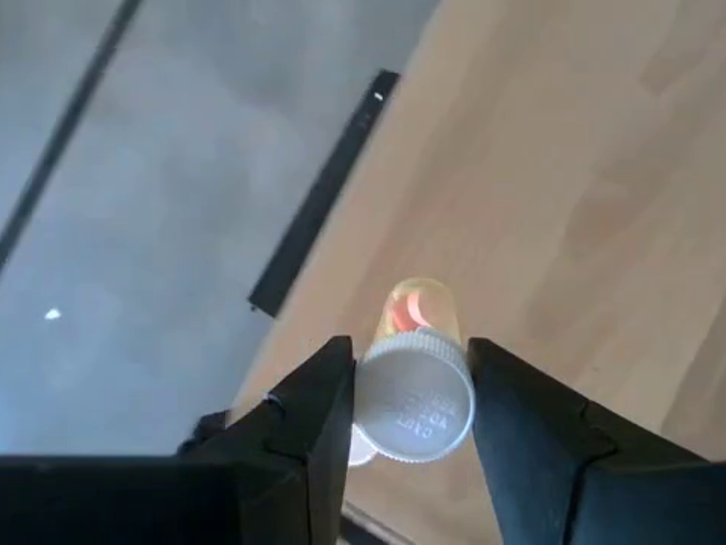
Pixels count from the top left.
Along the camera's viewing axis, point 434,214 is 0.3 meters out.
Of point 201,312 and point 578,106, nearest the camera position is point 578,106.
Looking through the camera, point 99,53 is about 1.5 meters away.
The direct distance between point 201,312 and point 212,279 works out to 0.1 meters.
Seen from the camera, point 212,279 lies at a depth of 1.3 meters.
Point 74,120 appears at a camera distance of 1.5 meters.
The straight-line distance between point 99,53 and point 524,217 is 1.7 meters.
